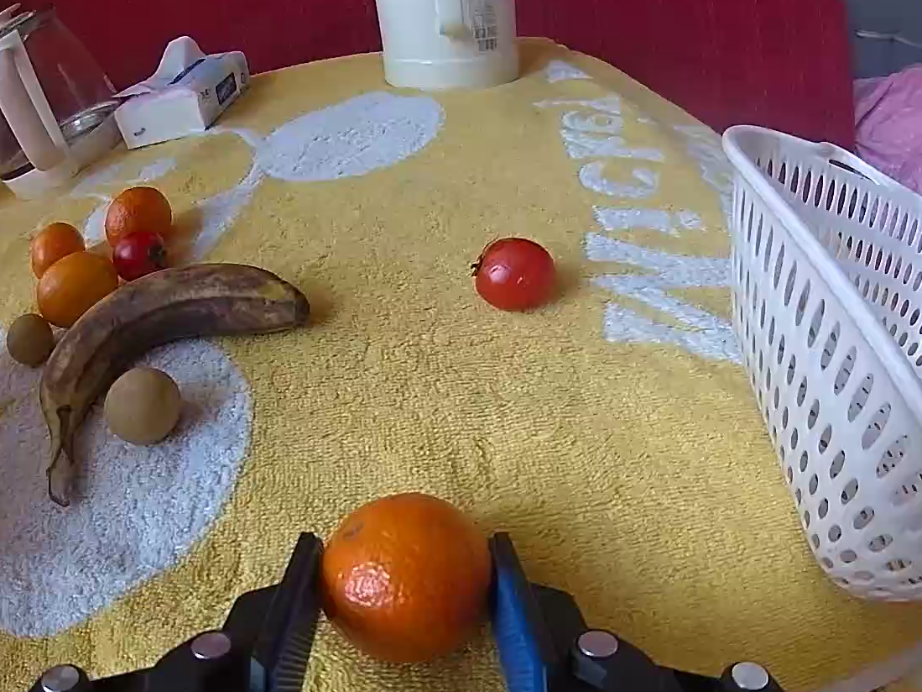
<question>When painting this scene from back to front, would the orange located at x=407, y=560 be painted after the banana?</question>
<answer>yes</answer>
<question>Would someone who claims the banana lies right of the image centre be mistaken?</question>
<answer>yes</answer>
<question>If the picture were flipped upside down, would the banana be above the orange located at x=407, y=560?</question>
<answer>no</answer>
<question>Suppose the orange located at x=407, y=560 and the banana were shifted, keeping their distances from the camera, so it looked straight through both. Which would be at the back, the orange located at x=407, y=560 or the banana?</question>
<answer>the banana</answer>
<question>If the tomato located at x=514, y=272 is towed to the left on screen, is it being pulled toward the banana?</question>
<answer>yes</answer>
